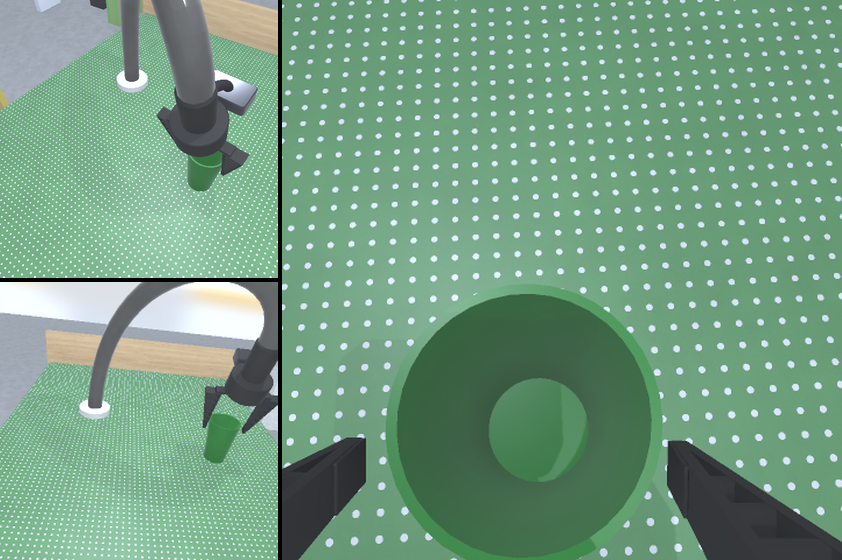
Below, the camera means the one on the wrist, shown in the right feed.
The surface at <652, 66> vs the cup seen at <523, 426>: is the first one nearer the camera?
nope
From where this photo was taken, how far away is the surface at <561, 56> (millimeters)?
305 mm
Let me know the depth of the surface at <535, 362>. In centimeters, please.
21.5 cm
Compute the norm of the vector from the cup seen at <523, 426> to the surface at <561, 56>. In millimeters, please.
214 mm
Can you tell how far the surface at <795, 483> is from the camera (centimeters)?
23.1 cm
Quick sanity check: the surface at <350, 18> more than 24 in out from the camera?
nope
